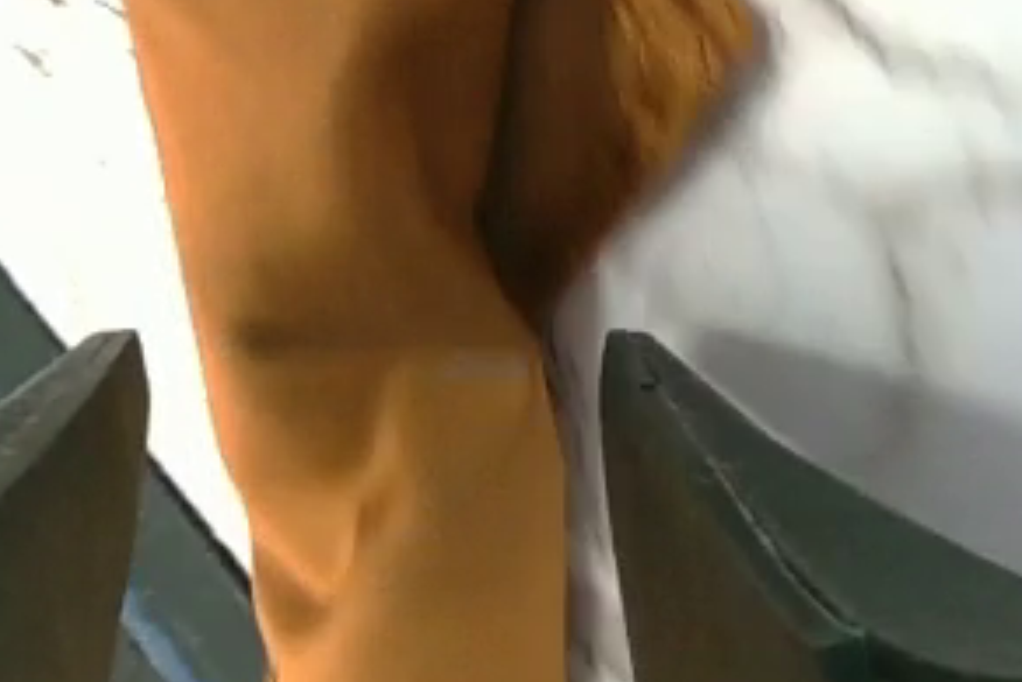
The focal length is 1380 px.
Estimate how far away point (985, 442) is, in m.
0.125
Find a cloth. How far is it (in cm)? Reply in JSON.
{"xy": [435, 33], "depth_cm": 13.6}
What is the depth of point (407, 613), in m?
0.163
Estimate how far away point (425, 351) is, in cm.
15.2
